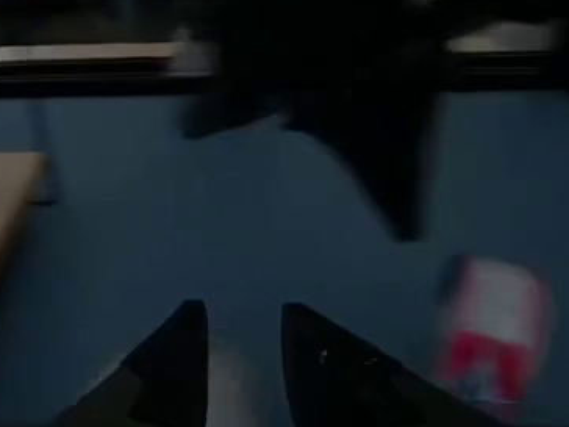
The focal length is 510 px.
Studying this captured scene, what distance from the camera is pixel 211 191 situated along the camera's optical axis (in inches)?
16.29

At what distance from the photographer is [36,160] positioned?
35.7cm

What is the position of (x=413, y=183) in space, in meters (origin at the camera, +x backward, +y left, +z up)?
(-0.233, -0.055, 0.013)

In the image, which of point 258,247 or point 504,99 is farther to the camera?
point 504,99

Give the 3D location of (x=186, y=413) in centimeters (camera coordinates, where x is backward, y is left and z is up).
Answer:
(-6.8, 1.4, -2.8)

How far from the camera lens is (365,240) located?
1.235 ft

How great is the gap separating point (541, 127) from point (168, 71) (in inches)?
15.50

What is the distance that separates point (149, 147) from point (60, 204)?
11.0cm

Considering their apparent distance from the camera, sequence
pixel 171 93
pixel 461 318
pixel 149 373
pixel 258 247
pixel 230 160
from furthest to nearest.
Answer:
1. pixel 171 93
2. pixel 230 160
3. pixel 258 247
4. pixel 461 318
5. pixel 149 373

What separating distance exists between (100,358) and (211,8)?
196 millimetres

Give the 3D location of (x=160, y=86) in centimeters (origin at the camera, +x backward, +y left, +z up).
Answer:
(-56.7, 14.2, 14.4)

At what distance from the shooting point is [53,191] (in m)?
0.397

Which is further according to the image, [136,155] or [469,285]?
[136,155]

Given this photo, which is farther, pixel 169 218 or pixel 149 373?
pixel 169 218

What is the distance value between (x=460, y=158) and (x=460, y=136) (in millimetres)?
42

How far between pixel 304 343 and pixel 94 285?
262mm

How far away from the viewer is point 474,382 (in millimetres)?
209

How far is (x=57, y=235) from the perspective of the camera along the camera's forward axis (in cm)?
35.4

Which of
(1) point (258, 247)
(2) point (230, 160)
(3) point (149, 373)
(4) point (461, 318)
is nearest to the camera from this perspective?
(3) point (149, 373)

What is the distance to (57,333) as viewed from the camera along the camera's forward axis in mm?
280

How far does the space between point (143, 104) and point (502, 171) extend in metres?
0.354

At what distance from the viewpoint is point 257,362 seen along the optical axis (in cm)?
28.0

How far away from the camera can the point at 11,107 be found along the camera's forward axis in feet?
1.697
